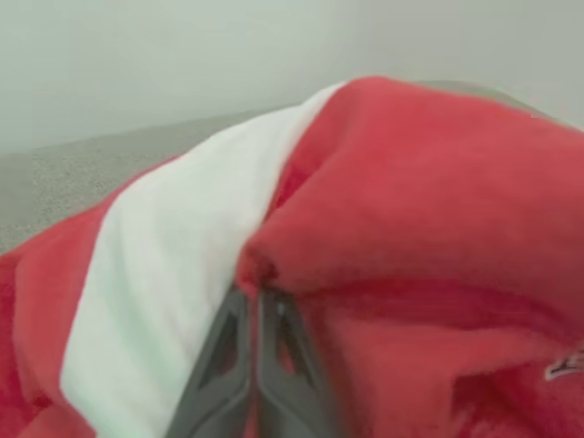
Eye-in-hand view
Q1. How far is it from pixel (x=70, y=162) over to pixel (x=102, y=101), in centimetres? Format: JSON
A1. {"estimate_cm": 20.4}

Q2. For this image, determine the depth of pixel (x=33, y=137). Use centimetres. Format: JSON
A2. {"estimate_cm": 45.5}

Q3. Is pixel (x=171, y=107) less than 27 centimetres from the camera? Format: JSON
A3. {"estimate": false}

